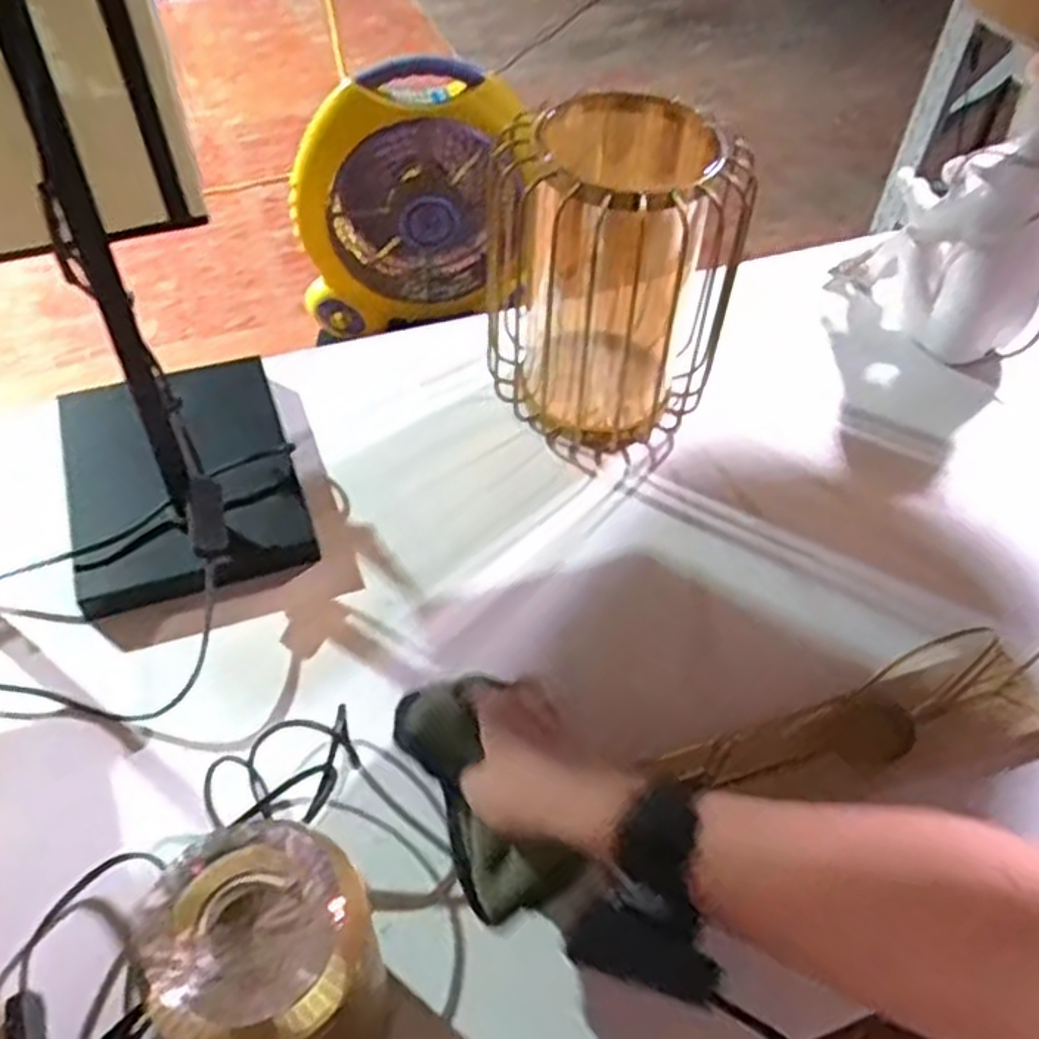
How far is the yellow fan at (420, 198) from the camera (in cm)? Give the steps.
Endpoints: (406, 55), (406, 326)
Physical size ≈ 39.7 cm
Apparent size = 326 - 55 = 271 px
Focal length ≈ 920 px
Depth = focal length · physical size / apparent size = 920 · 39.7 / 271 = 134.8 cm
